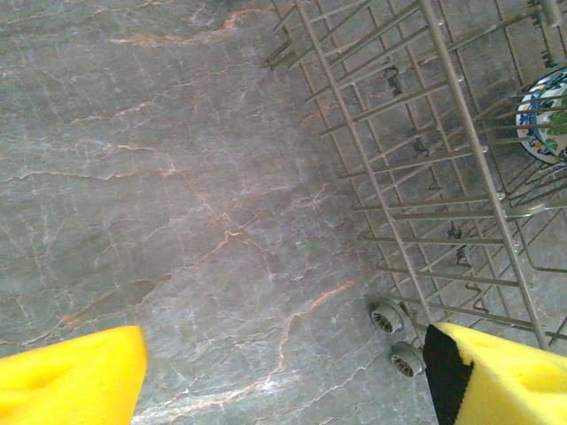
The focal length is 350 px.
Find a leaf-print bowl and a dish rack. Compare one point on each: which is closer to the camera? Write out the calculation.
Leaf-print bowl: pixel (546, 143), depth: about 42.6 cm
Dish rack: pixel (394, 66), depth: about 36.5 cm
Comparison: 36.5 < 42.6
Answer: dish rack
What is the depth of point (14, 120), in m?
0.223
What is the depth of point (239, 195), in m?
0.291
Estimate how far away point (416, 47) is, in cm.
40.6
